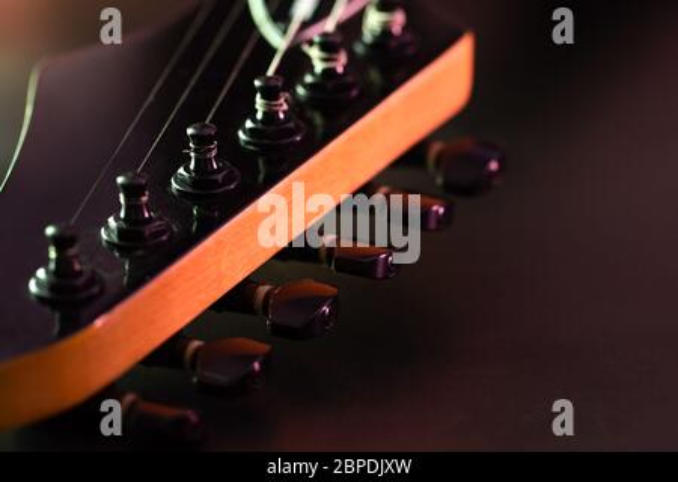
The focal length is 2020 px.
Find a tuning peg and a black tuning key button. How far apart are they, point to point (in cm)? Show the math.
Tuning peg: pixel (142, 417), depth ≈ 43.9 cm
Black tuning key button: pixel (216, 362), depth ≈ 44.7 cm
Gap in the image plane ≈ 1.9 cm
Depth gap = 44.7 - 43.9 = 0.8 cm
Total distance = √(gap in the image plane² + depth gap²) = √(1.9² + 0.8²) = 2.1 cm
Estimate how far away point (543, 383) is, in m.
0.470
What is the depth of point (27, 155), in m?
0.508
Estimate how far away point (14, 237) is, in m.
0.468
